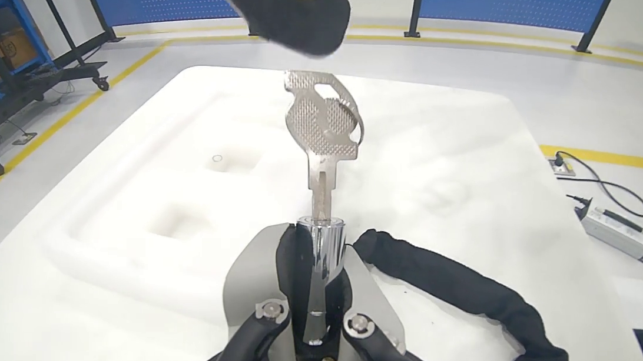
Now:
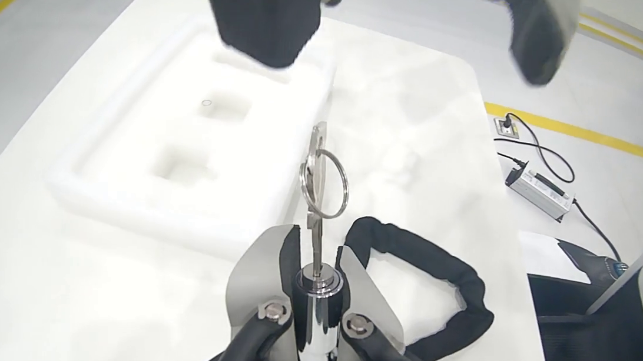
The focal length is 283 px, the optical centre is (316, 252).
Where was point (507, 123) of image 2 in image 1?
[558, 161]
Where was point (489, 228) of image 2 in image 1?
[568, 272]
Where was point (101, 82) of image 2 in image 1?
[126, 151]
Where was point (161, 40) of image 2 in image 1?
[187, 112]
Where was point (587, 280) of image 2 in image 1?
out of view
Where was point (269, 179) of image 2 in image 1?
hidden
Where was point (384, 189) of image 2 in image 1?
[420, 233]
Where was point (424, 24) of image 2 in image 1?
[453, 82]
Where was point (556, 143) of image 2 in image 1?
[620, 176]
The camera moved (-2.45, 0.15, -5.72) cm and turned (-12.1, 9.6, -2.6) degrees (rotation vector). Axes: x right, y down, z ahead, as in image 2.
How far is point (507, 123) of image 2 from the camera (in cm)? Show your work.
In image 1: (558, 161)
Lens distortion: too large to triangulate
Estimated depth ≈ 140.2 cm
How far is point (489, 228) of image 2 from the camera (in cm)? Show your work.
In image 1: (568, 272)
Lens distortion: too large to triangulate
Estimated depth ≈ 34.3 cm
